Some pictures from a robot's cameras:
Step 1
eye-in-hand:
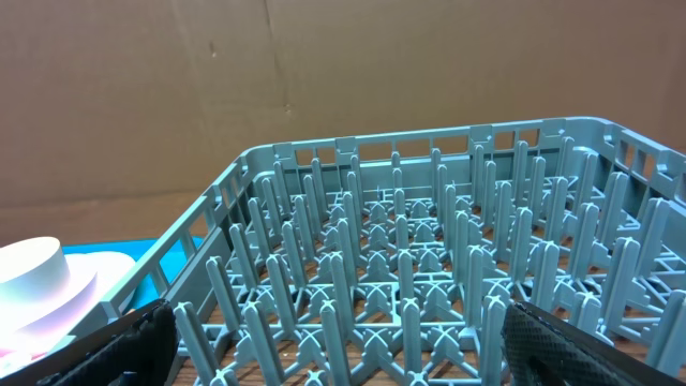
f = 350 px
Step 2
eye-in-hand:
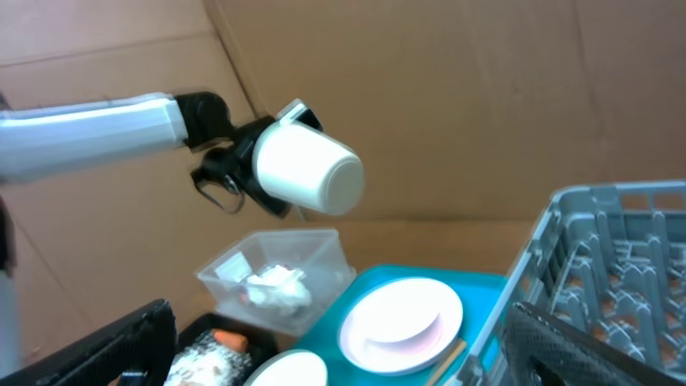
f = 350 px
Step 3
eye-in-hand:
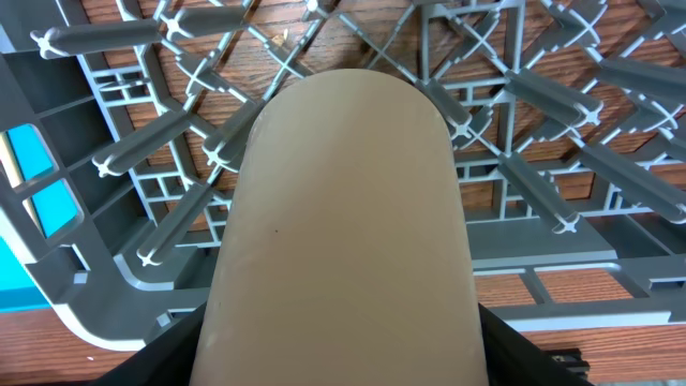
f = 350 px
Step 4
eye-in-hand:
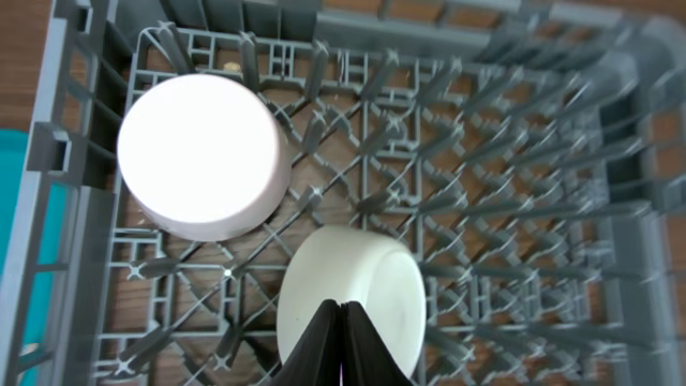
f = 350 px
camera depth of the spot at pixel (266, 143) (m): 0.223
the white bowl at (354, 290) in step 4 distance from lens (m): 0.190
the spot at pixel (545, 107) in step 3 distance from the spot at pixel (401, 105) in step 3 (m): 0.110
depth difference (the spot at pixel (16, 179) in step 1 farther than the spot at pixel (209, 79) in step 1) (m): 0.112
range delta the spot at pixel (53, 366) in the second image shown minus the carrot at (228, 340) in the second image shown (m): -0.587
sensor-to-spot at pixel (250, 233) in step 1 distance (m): 0.435
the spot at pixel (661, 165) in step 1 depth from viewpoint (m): 0.339
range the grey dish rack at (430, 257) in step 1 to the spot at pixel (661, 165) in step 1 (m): 0.243
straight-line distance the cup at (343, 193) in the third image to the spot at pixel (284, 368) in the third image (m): 0.034
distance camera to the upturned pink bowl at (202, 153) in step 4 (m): 0.214
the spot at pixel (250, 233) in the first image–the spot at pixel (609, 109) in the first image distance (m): 0.579
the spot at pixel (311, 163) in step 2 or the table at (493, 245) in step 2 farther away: table at (493, 245) in step 2
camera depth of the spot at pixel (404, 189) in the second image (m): 0.811
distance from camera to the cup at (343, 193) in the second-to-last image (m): 0.071
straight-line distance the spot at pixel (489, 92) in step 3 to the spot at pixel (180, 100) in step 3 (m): 0.199
